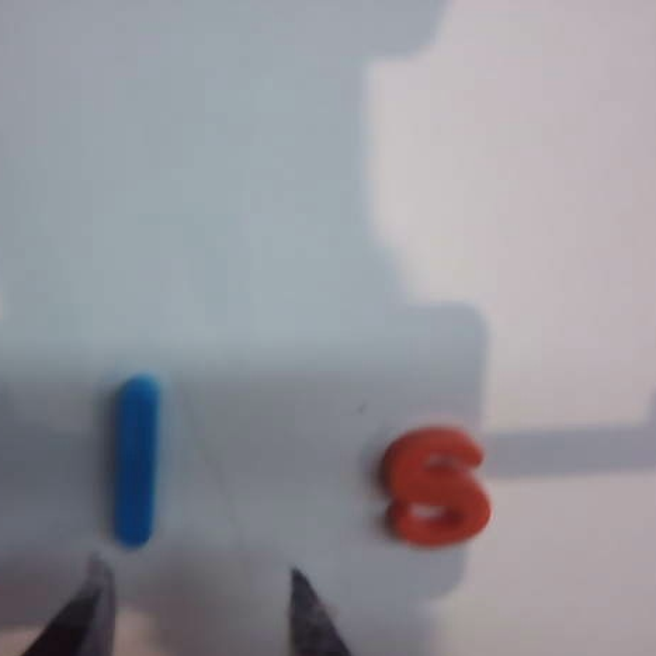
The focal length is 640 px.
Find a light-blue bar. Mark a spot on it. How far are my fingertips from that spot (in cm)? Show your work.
Where the fingertips would meet: pixel (198, 583), depth ≈ 9.6 cm
Light-blue bar: pixel (134, 455), depth ≈ 11.9 cm
Ahead = object depth − fingertip depth = 11.9 − 9.6 = 2.3 cm
Right of the fingertips ≈ -1.4 cm
Down from the fingertips ≈ -1.5 cm
Distance = √(ahead² + right² + down²) = √(2.3² + (-1.4)² + (-1.5)²) = 3.1 cm
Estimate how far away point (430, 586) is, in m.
0.139
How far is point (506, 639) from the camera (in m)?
0.145
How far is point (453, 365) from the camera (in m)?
0.125
